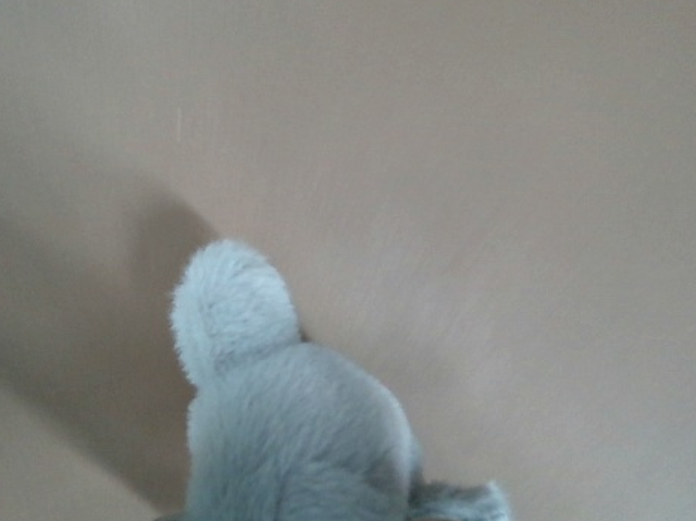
Does the camera see the grey plush toy @ <296, 475> at a greater distance than the surface at <218, 136>? Return a boolean.
False

The surface at <112, 364> or the surface at <332, 406>, farther from camera?
The surface at <112, 364>

Is the surface at <2, 432> set back farther from the camera than the surface at <495, 223>? Return a boolean.
False

Straight-line distance, the surface at <332, 406> to the grey plush toy @ <296, 475>? (in millimetres) A rough figure will do. Write numbers in words.
Eighteen millimetres

If you stretched a string from the surface at <2, 432> straight to the surface at <495, 223>, how long would it be? (in millimetres) A rough figure will do. Write numbers in words.
One hundred seventy-five millimetres

How far back from the lens is the surface at <663, 138>? (in millimetres) A rough figure will do. Write numbers in words.
Two hundred twenty-two millimetres

Say the depth of the surface at <363, 275>. (in millimetres) A rough figure will do. Write numbers in words.
One hundred ninety-seven millimetres

